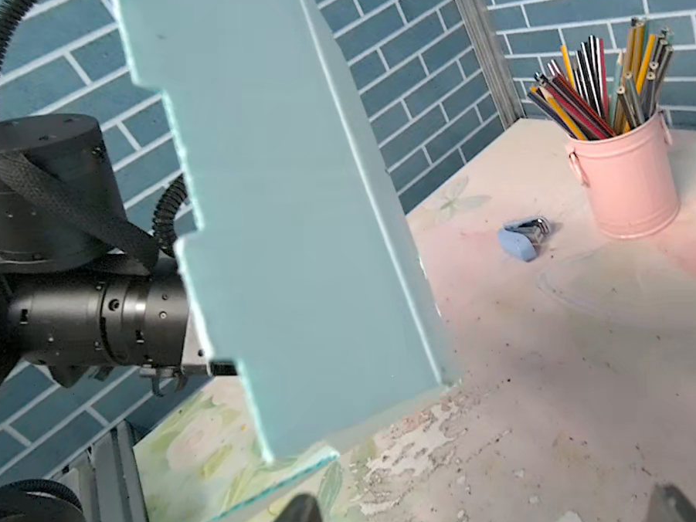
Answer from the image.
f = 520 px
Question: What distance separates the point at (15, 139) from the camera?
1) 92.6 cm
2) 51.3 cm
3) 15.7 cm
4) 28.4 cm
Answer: 4) 28.4 cm

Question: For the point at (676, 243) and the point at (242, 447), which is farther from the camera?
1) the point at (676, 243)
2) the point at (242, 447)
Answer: 2) the point at (242, 447)

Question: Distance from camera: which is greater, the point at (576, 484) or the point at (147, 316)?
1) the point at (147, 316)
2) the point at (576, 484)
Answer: 2) the point at (576, 484)

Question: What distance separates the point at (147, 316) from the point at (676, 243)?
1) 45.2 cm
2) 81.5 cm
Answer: 1) 45.2 cm

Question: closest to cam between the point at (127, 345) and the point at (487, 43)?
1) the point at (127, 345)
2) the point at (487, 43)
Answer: 1) the point at (127, 345)

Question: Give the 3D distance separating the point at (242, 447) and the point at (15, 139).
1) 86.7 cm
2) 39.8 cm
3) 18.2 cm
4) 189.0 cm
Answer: 2) 39.8 cm

